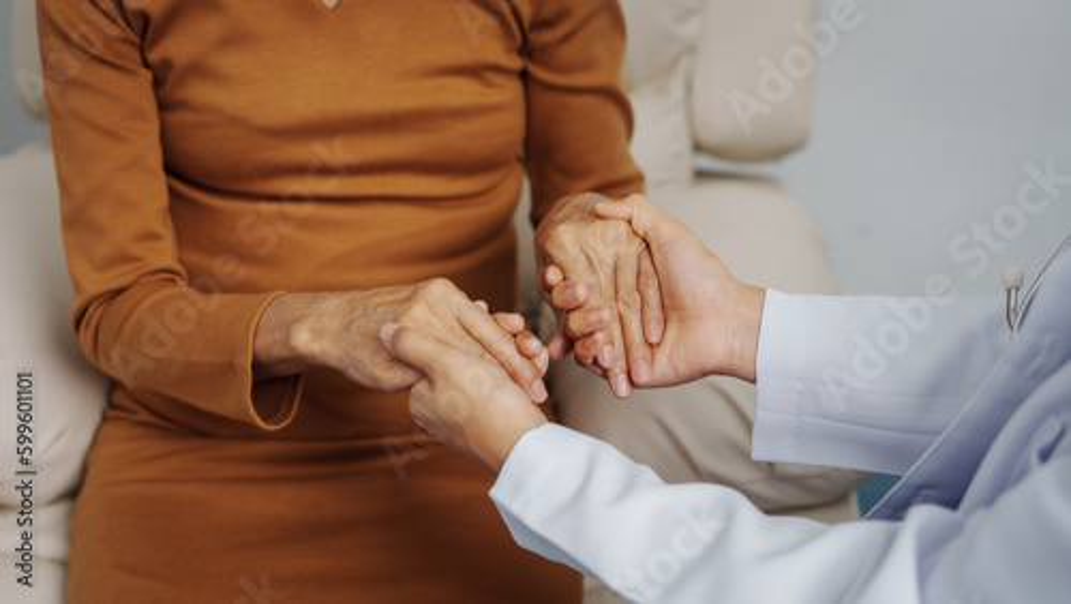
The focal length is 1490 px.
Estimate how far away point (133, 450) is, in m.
1.148
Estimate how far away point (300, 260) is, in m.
1.150
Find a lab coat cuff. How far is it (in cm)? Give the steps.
Location: (778, 378)
Edge pixels: (774, 461), (785, 294)
Span in the image = √((785 − 774)² + (461 − 294)²) = 167 px
True span ≈ 12.0 cm
Distance = focal length × true span / span in the image = 1490 × 12.0 / 167 = 107.1 cm
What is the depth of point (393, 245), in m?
1.166
